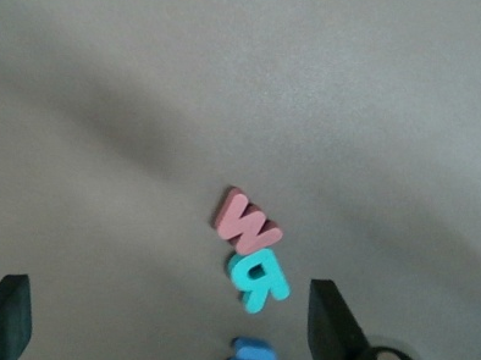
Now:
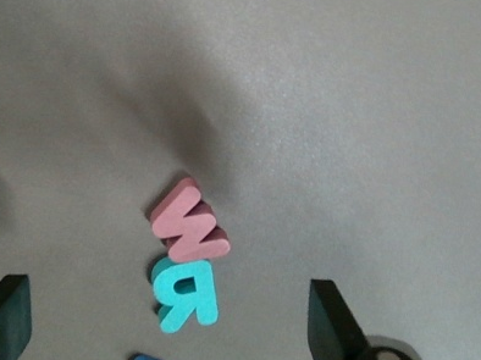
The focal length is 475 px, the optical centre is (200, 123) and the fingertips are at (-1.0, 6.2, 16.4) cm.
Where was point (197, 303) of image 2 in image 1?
[270, 283]
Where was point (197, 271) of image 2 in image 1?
[262, 258]
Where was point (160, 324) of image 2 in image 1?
[246, 307]
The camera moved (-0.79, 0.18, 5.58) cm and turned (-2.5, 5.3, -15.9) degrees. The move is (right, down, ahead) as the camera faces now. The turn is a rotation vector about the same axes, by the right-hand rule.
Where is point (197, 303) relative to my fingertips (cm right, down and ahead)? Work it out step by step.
Match in image 1: (270, 283)
Lens distortion: small
Corrected for the turn = (270, 283) rotated by (2.5, -5.3, 15.9) degrees = (183, 266)
Disparity in y = 266 - 303 = -37 px
Pixels from centre = 266 - 123 = 143 px
Depth = (focal length * move down - pixels from centre * move ahead) / disparity = (475 * 0.18 - 143 * 5.58) / (-37) = (85.5 - 797.94) / (-37) = -712.44 / (-37) = 19.3 cm
Right of the camera = (x - centre x) * depth / focal length = (197 - 200) * 19.3 / 475 = -0.1 cm
Down from the camera = (y - centre y) * depth / focal length = (303 - 123) * 19.3 / 475 = 7.3 cm
From the fingertips = (right, down, depth) - fingertips = (-0.1, 7.3, 19.3) - (-1.0, 6.2, 16.4) = (0.9, 1.1, 2.9) cm
Between the fingers? no
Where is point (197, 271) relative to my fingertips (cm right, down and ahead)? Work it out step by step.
Match in image 1: (262, 258)
Lens distortion: small
Corrected for the turn = (262, 258) rotated by (2.5, -5.3, 15.9) degrees = (182, 241)
Disparity in y = 241 - 271 = -30 px
Pixels from centre = 241 - 123 = 118 px
Depth = (focal length * move down - pixels from centre * move ahead) / disparity = (475 * 0.18 - 118 * 5.58) / (-30) = (85.5 - 658.44) / (-30) = -572.94 / (-30) = 19.1 cm
Right of the camera = (x - centre x) * depth / focal length = (197 - 200) * 19.1 / 475 = -0.1 cm
Down from the camera = (y - centre y) * depth / focal length = (271 - 123) * 19.1 / 475 = 6.0 cm
From the fingertips = (right, down, depth) - fingertips = (-0.1, 6.0, 19.1) - (-1.0, 6.2, 16.4) = (0.9, -0.2, 2.7) cm
Between the fingers? no
